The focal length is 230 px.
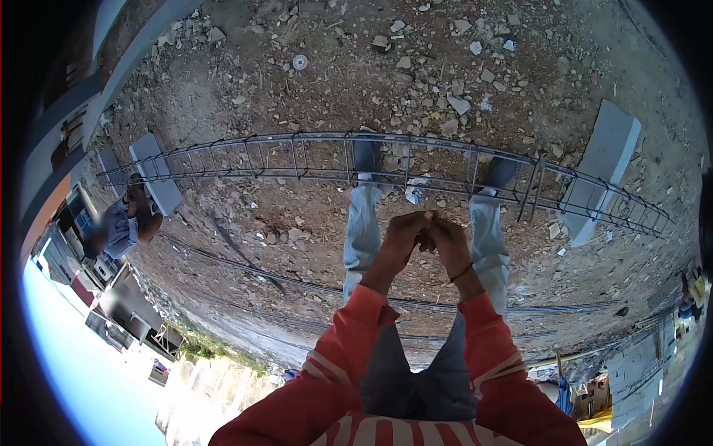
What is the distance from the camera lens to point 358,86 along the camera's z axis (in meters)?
0.688

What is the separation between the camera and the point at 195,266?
7.603ft

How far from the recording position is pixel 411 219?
429 millimetres

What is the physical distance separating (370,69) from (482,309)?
0.757 m

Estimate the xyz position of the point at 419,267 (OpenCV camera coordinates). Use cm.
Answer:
(28.5, 23.5, 126.0)

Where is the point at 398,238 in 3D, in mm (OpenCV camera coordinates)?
(53, 23, 410)

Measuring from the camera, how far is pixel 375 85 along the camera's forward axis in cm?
67.9

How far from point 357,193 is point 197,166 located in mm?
1083

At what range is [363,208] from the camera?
752 mm

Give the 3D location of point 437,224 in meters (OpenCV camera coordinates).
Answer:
(0.128, -0.003, 0.417)

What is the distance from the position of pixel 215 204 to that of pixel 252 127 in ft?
2.464

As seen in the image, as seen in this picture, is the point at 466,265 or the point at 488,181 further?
the point at 488,181

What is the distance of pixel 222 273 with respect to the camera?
216.1cm

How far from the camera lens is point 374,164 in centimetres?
83.9

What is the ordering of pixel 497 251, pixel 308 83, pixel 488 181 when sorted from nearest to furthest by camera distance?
1. pixel 497 251
2. pixel 308 83
3. pixel 488 181

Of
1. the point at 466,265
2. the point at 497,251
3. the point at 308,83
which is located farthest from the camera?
the point at 308,83

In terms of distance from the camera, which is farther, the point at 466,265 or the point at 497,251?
the point at 497,251

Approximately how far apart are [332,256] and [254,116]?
35.61 inches

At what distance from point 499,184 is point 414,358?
8.231 feet

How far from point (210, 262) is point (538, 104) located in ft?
9.755

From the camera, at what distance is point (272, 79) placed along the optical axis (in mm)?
710

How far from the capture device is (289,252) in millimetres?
1467
